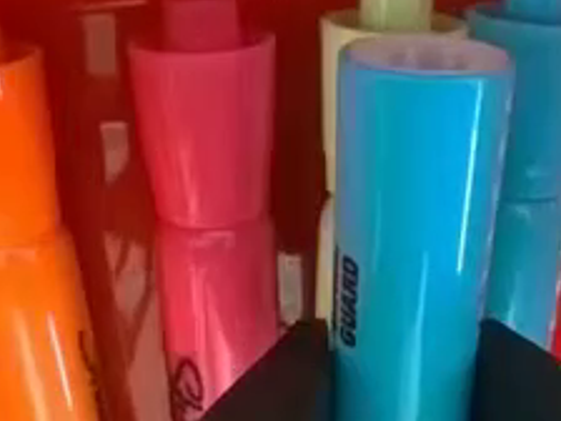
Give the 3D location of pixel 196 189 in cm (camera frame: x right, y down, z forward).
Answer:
(-1.0, -0.3, 10.0)

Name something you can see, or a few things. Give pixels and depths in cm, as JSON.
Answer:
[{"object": "light-blue marker", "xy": [391, 254], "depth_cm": 7.7}]

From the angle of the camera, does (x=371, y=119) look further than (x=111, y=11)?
No

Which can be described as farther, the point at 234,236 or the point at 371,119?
the point at 234,236

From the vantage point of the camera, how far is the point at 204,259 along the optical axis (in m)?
0.104

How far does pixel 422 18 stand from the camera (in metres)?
0.084

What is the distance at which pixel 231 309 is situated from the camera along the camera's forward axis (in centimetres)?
10.8

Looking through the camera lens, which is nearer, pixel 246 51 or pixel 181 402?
pixel 246 51

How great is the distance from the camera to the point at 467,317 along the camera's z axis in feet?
0.267

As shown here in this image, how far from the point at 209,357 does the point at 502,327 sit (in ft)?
0.129

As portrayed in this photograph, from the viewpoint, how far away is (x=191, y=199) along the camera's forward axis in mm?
101

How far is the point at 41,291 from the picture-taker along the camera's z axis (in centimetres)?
10.8

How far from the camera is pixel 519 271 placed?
94 millimetres

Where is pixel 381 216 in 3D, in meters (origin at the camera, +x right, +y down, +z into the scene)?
(0.010, 0.001, 0.076)

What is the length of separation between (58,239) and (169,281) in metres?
0.016

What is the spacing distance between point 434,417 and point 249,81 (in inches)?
1.68

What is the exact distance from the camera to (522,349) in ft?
0.300

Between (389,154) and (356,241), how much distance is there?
1.1 cm
